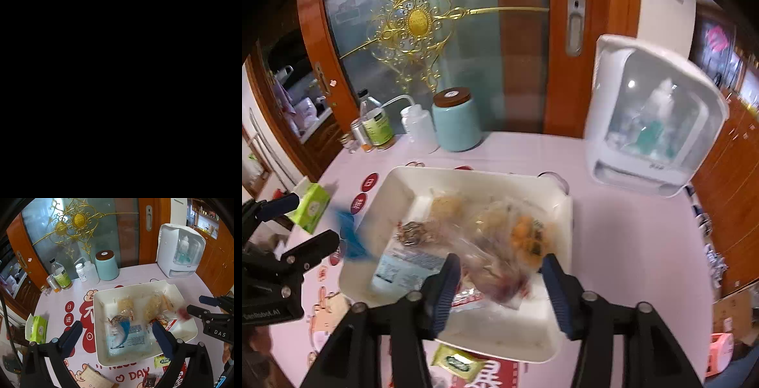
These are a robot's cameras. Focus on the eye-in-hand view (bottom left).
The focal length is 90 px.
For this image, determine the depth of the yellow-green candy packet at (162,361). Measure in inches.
8.2 inches

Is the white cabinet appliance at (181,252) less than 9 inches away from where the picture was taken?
no

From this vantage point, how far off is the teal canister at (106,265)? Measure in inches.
15.4 inches

